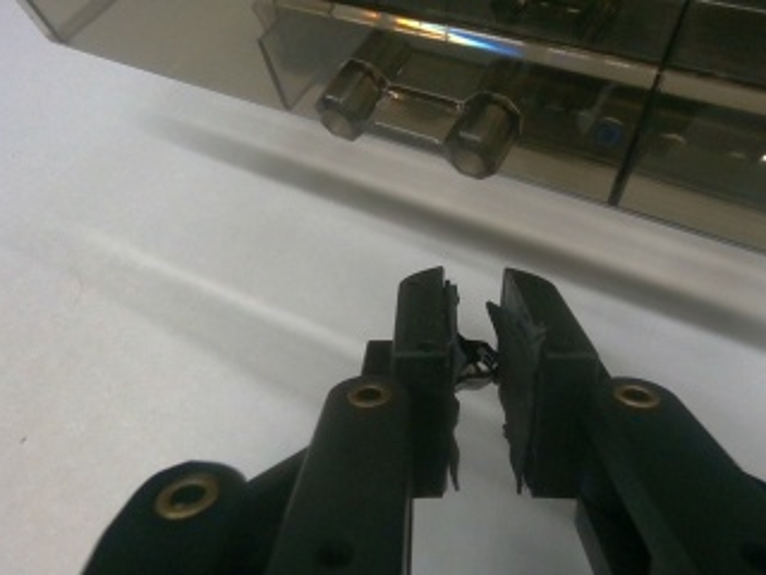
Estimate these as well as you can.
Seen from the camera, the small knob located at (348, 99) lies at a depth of 8.9 centimeters.
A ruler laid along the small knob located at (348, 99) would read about 1.2 centimeters.
